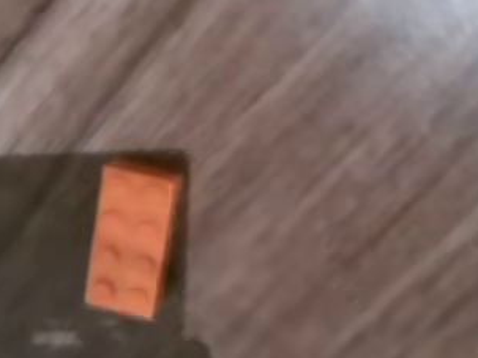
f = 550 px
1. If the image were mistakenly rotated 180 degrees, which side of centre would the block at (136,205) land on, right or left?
right
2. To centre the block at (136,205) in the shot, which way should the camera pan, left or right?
left
